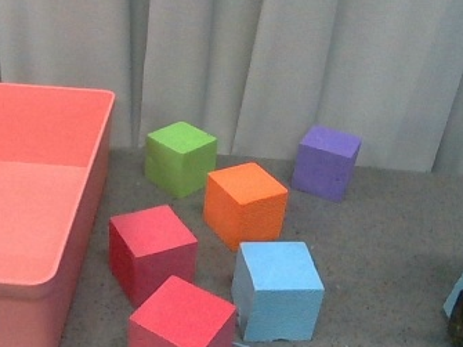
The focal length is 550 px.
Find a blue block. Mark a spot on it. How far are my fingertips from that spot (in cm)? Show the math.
Where the fingertips would meet: pixel (219, 307), depth ~ 10.2 cm
Blue block: pixel (277, 282), depth ~ 43.7 cm
Ahead = object depth - fingertip depth = 43.7 - 10.2 = 33.5 cm
Right of the fingertips ~ 8.0 cm
Down from the fingertips ~ 4.1 cm
Distance = sqrt(ahead**2 + right**2 + down**2) = sqrt(33.5**2 + 8.0**2 + 4.1**2) = 34.7 cm
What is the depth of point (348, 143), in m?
0.641
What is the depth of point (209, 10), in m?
0.639
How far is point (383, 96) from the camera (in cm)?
67.1
